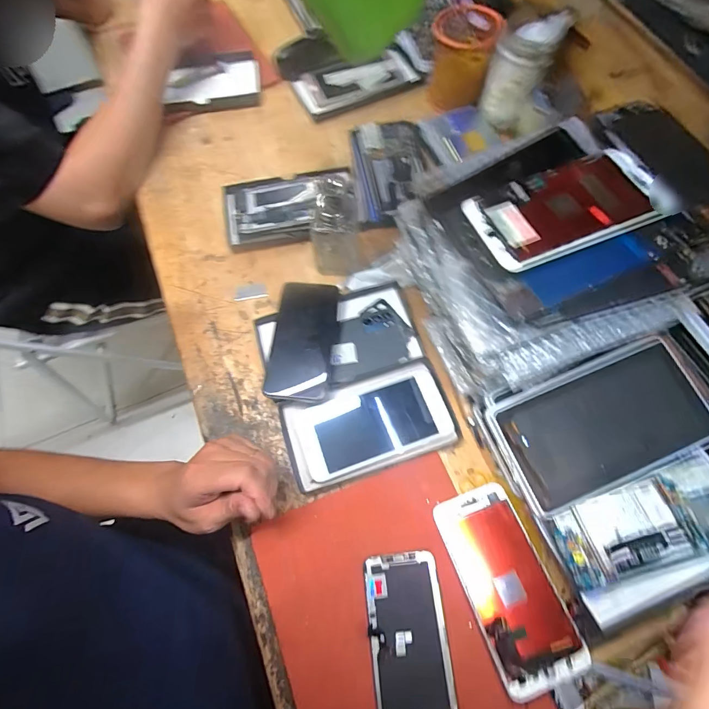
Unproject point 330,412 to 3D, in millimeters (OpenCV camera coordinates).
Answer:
(-26, 61, 409)

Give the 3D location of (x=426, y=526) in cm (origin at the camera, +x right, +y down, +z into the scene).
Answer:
(6.9, 16.7, 37.3)

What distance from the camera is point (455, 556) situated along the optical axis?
1.183ft

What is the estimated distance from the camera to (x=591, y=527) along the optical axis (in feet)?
1.085

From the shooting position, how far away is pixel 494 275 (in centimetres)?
31.3

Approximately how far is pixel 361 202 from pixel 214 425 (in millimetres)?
327

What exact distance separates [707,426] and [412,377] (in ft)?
0.853

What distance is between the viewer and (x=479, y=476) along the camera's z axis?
0.394m

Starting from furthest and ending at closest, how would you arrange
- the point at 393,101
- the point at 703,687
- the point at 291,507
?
1. the point at 393,101
2. the point at 291,507
3. the point at 703,687

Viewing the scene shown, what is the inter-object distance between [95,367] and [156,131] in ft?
2.391

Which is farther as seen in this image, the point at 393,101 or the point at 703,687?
the point at 393,101

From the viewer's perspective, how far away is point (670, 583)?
12.19 inches

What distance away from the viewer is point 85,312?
0.686 meters

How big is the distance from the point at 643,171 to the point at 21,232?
0.740 m

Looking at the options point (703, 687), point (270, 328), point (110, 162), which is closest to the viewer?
point (703, 687)

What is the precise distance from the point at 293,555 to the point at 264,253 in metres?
0.349

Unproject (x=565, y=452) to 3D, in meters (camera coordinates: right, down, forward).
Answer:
(0.187, 0.087, 0.342)

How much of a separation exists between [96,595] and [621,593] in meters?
0.412

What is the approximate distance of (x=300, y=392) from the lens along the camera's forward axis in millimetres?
411

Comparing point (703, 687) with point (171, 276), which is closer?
point (703, 687)

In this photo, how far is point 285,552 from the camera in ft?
1.198

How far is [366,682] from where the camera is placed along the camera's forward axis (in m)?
0.325

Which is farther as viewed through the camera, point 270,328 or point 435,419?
point 270,328
